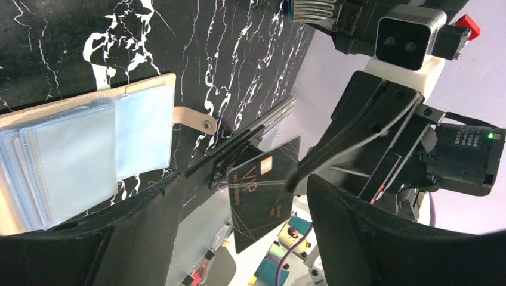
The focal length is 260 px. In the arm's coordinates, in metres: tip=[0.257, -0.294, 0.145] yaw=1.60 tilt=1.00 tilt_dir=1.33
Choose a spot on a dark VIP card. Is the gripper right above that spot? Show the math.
Dark VIP card: at (262, 199)
Where the gripper would land: (244, 176)
Offset right in the image ≈ 0.000 m
Offset up in the image ≈ -0.025 m
Image right, in the arm's axes = (cos(yaw), sin(yaw)) = (cos(1.60), sin(1.60)) = (-0.029, 1.000)
Image up, in the arm's axes = (-sin(yaw), cos(yaw)) = (-1.000, -0.029)
Move = offset right × image right + offset up × image up = 0.000 × (-0.029, 1.000) + (-0.025) × (-1.000, -0.029) = (0.025, 0.001) m
Target = tip + move = (0.257, -0.294) + (0.025, 0.001) = (0.282, -0.293) m
Length of the move = √(0.025² + 0.001²) = 0.025 m
Lined up (within 0.02 m)? 0.025 ≥ 0.02, so no
